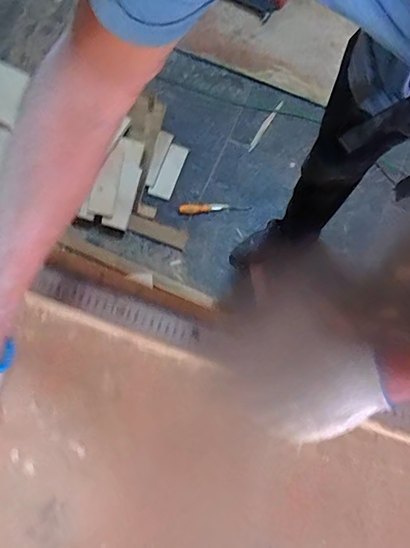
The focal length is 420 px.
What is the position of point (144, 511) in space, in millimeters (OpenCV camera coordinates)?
(-73, 284, 501)

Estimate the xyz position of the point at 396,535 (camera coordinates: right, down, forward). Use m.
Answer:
(0.228, 0.311, 0.497)

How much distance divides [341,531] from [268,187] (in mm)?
1107

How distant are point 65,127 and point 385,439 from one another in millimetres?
512

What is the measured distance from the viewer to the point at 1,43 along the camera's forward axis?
1.467m

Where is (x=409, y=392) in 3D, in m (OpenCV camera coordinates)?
(0.207, 0.119, 0.422)

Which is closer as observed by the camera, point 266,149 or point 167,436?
point 167,436

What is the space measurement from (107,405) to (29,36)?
1477 mm

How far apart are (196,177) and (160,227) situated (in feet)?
0.709

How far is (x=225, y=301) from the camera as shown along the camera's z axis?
1375 millimetres

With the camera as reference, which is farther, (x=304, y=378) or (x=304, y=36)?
(x=304, y=36)

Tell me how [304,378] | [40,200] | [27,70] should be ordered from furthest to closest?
[27,70] > [304,378] > [40,200]

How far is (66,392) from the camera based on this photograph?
544mm

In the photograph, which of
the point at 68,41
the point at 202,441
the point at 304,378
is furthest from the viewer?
the point at 202,441

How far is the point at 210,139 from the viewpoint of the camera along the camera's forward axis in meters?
1.439

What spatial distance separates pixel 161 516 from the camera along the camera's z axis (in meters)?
0.498

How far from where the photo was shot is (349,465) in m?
0.521

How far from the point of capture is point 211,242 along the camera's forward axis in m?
1.422

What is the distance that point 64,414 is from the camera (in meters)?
0.536

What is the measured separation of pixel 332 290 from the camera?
4.349ft

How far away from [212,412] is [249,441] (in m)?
0.058

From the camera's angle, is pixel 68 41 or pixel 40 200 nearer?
pixel 68 41

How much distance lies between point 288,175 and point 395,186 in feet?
1.101
